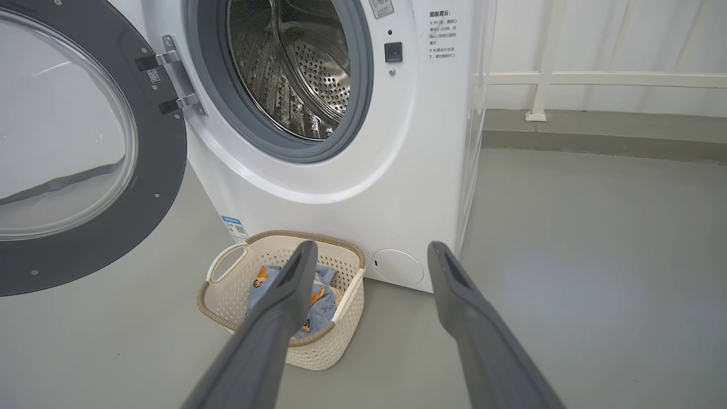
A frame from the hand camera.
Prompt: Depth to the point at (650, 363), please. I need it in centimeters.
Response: 41.8

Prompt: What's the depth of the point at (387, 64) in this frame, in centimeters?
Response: 34.9

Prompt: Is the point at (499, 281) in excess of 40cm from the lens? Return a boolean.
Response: true

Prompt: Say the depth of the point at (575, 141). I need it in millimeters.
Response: 937

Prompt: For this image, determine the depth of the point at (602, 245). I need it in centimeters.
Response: 62.0

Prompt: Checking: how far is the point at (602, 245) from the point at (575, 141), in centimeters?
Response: 47.5

